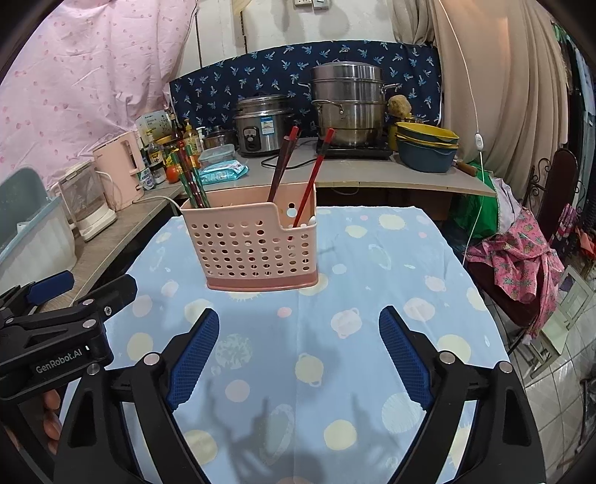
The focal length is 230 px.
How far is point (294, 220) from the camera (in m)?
0.354
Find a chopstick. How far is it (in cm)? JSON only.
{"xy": [330, 131], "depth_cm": 27.5}
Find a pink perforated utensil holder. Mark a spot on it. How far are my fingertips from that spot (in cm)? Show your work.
Where the fingertips would meet: pixel (301, 313), depth ≈ 12.9 cm
Pink perforated utensil holder: pixel (247, 244), depth ≈ 30.9 cm
Ahead = object depth - fingertip depth = 30.9 - 12.9 = 18.0 cm
Right of the fingertips ≈ -7.2 cm
Down from the fingertips ≈ -4.4 cm
Total distance = √(ahead² + right² + down²) = √(18.0² + (-7.2)² + (-4.4)²) = 19.9 cm
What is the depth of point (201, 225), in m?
0.292
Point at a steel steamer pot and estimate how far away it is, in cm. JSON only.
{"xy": [348, 91], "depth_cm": 63.4}
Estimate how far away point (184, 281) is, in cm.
37.4
